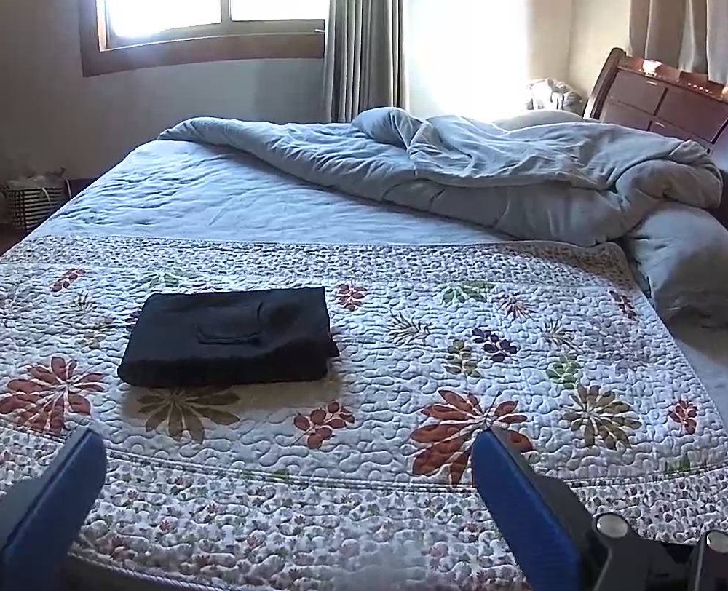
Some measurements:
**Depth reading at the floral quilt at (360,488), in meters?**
0.50 metres, roughly.

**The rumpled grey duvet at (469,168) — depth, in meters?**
That's 1.18 metres.

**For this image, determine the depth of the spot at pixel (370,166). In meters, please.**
Its depth is about 1.31 metres.

